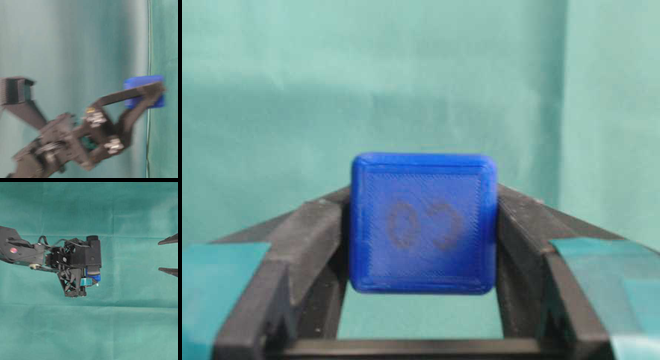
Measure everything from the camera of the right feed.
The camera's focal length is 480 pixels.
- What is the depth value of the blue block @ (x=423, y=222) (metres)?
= 0.13
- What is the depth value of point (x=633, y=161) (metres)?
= 0.27
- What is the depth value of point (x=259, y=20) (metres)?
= 0.27
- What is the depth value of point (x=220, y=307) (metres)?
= 0.09
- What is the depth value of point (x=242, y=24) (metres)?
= 0.27
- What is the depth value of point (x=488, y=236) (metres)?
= 0.13
